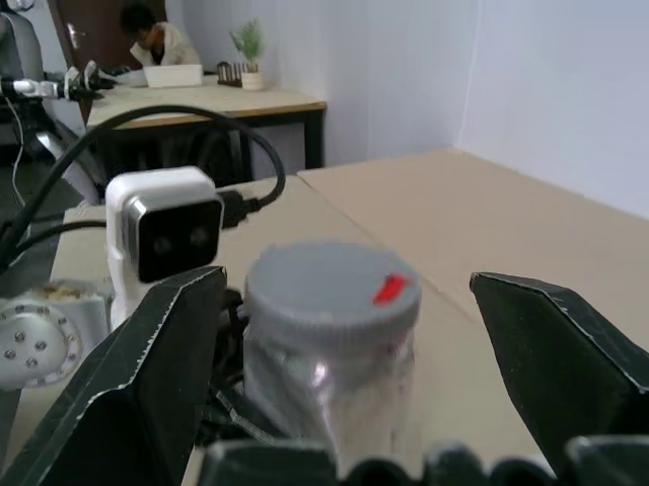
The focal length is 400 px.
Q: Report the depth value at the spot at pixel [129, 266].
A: About 7.0 inches
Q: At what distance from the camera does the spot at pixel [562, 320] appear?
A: About 2.7 inches
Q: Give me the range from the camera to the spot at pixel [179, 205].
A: About 6.7 inches
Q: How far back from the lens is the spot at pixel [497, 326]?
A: About 3.6 inches
